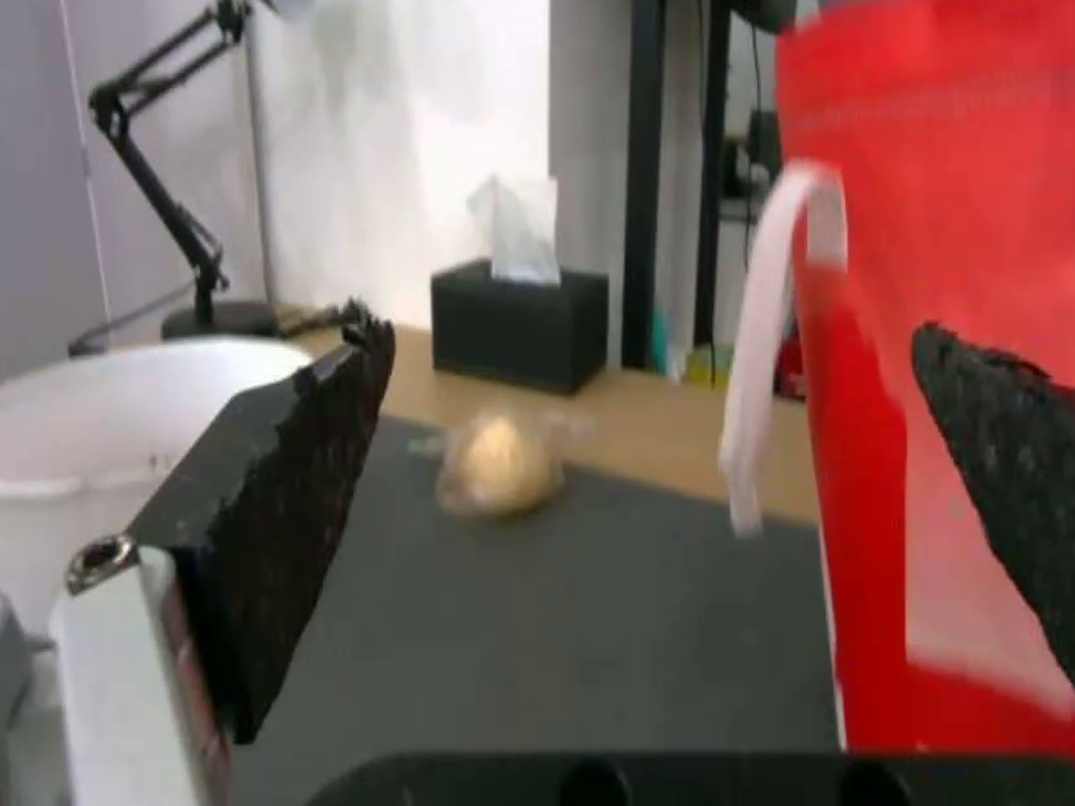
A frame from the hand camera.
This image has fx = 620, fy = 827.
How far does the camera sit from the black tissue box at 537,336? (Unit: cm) approximately 76.4 centimeters
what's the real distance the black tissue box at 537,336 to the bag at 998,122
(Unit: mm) approximately 629 millimeters
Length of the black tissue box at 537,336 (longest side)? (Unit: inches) approximately 9.0 inches
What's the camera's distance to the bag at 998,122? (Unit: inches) approximately 6.4 inches
